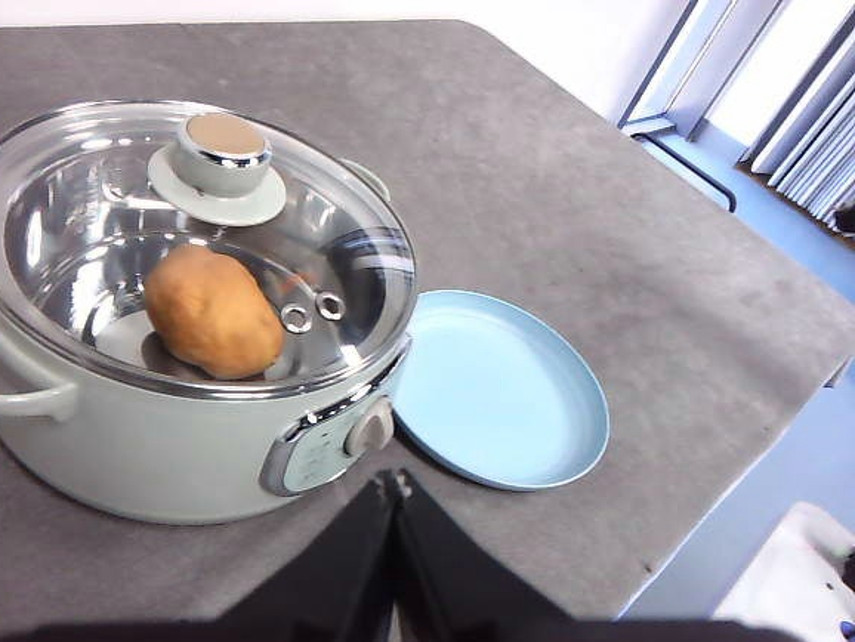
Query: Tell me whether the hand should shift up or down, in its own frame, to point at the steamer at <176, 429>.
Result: down
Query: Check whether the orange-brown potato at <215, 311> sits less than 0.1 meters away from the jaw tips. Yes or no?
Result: no
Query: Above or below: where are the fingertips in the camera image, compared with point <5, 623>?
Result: above
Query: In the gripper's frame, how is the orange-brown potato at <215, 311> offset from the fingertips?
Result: 0.102 meters left, 0.039 meters down, 0.256 meters forward
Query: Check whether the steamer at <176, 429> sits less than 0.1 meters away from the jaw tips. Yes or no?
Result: no
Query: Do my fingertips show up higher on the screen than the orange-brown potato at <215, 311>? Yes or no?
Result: no
